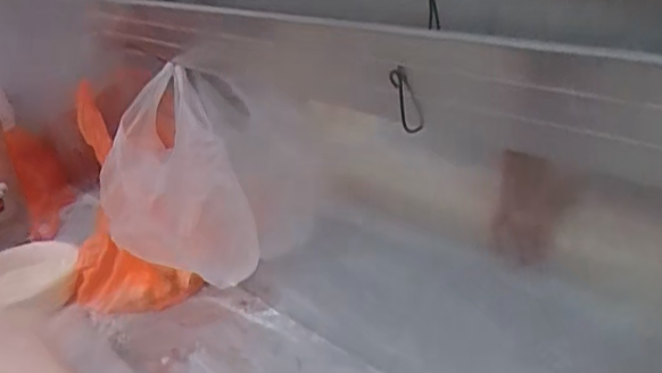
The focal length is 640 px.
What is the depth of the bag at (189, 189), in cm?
82.2
